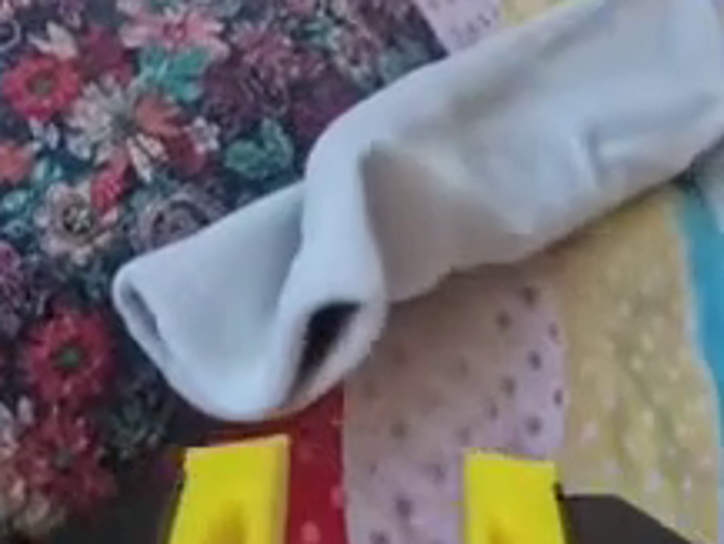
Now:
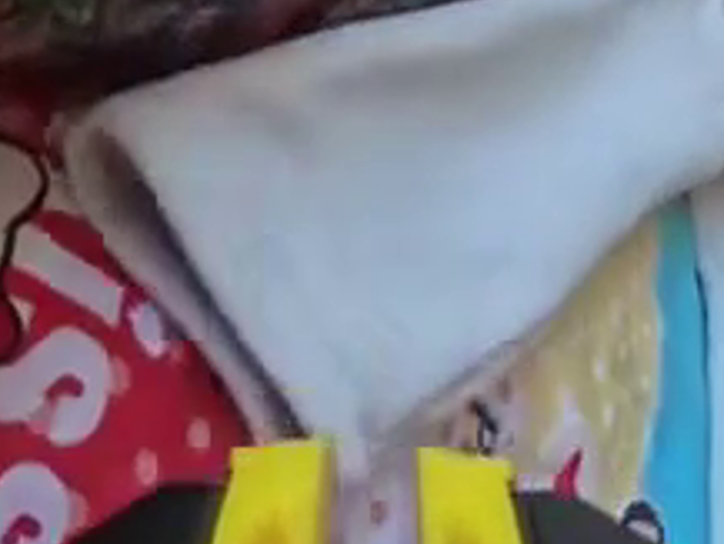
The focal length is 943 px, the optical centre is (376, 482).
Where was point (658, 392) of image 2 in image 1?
out of view
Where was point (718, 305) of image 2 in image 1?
out of view
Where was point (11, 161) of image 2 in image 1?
out of view
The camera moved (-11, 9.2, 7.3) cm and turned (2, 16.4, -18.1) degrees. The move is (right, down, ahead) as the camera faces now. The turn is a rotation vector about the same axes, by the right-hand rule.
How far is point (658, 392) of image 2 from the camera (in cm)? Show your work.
In image 1: out of view, so can't triangulate
Estimated depth ~ 49.8 cm
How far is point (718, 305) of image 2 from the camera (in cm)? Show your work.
In image 1: out of view, so can't triangulate
Estimated depth ~ 57.7 cm
